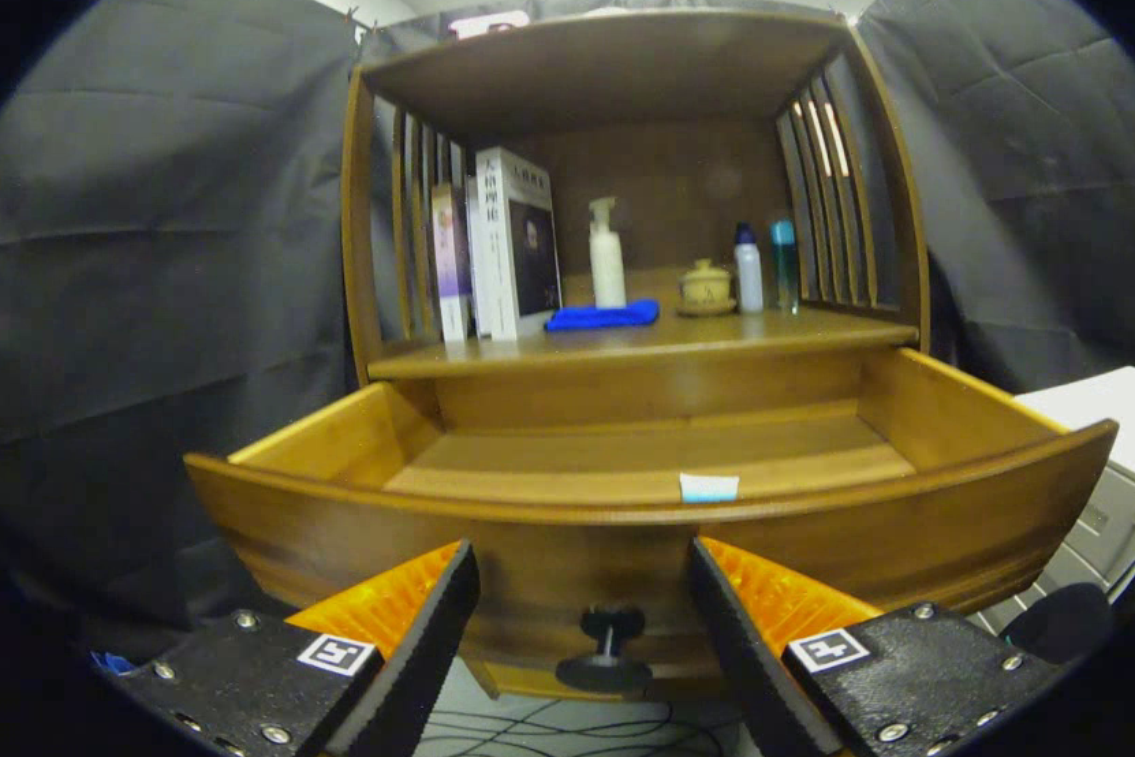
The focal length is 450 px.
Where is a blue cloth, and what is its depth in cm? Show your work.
Location: (601, 316)
Edge pixels: (545, 324), (659, 311)
Apparent size = √((659 - 545)² + (324 - 311)²) = 115 px
Actual size ≈ 14.8 cm
Depth = focal length × actual size / apparent size = 450 × 14.8 / 115 = 57.9 cm
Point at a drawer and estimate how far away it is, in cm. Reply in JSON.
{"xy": [649, 525], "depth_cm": 14.0}
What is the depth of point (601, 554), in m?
0.146
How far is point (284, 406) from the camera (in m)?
0.836
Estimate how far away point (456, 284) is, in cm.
56.4
